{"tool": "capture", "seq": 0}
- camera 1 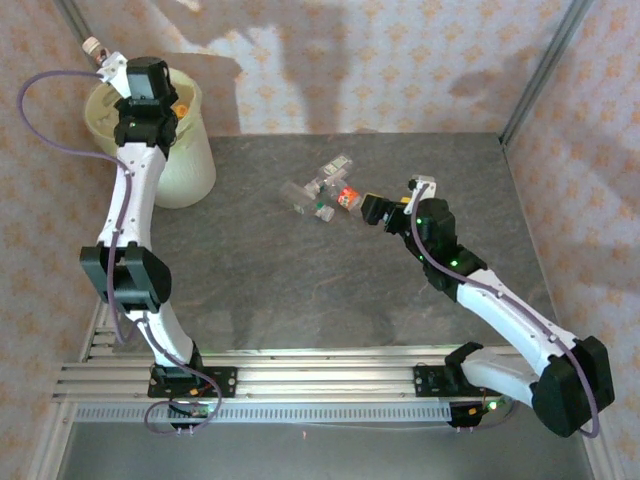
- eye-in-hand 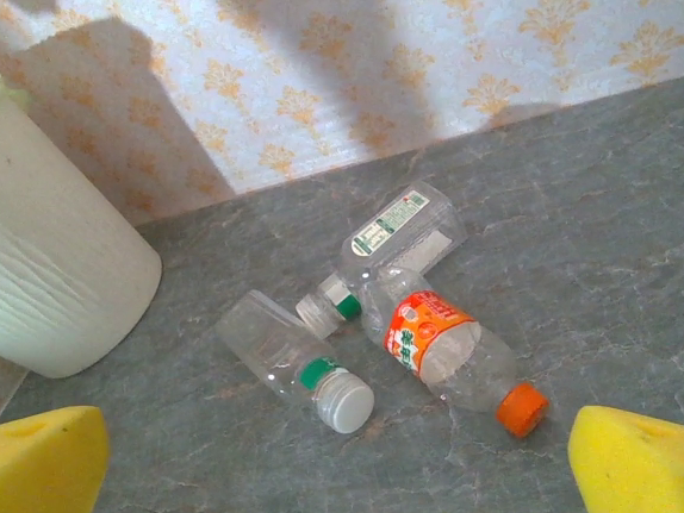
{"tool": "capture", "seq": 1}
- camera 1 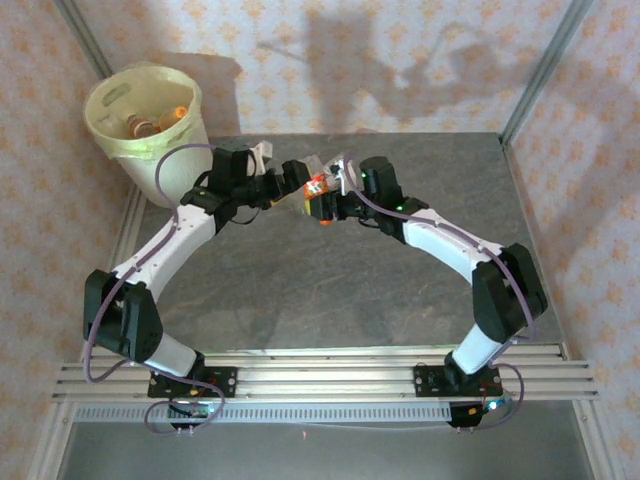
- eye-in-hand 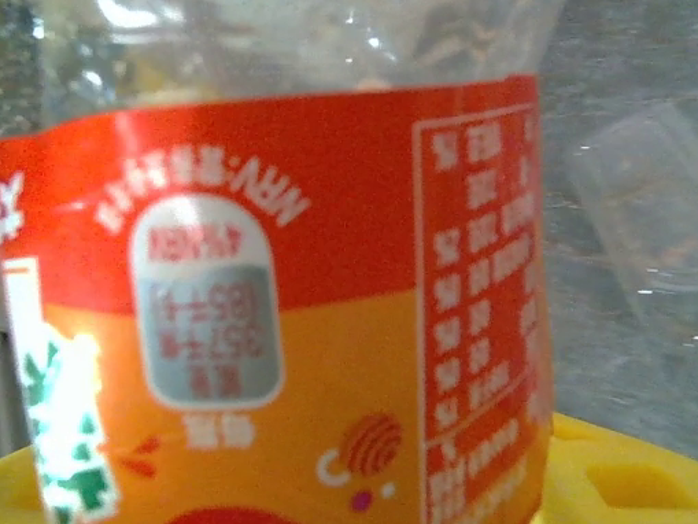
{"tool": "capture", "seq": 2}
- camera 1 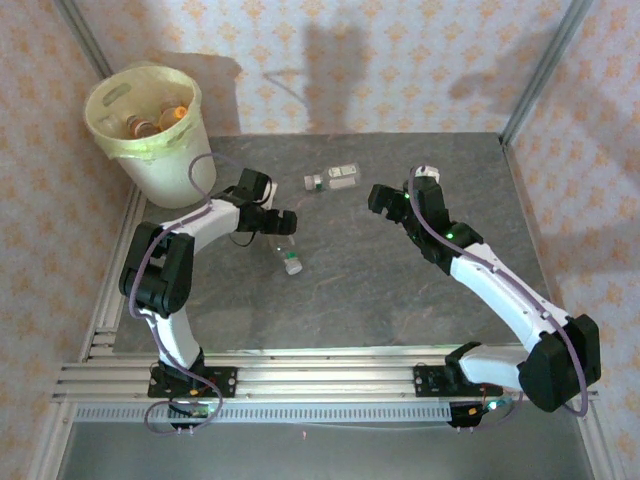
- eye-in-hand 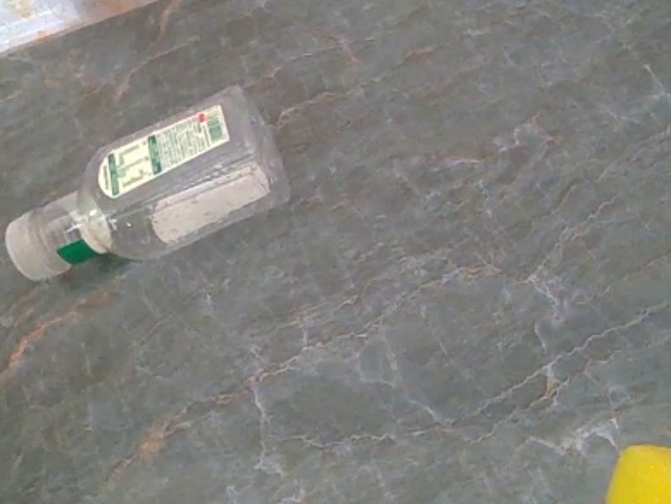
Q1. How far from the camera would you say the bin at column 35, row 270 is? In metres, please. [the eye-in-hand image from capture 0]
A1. 0.491

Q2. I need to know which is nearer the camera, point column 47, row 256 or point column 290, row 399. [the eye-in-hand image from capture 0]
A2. point column 290, row 399

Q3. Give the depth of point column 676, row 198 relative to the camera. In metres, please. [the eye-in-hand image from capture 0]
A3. 0.363

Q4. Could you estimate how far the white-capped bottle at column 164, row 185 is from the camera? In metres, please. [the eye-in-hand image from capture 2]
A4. 0.344

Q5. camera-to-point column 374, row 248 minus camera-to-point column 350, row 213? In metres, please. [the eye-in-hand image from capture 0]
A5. -0.145

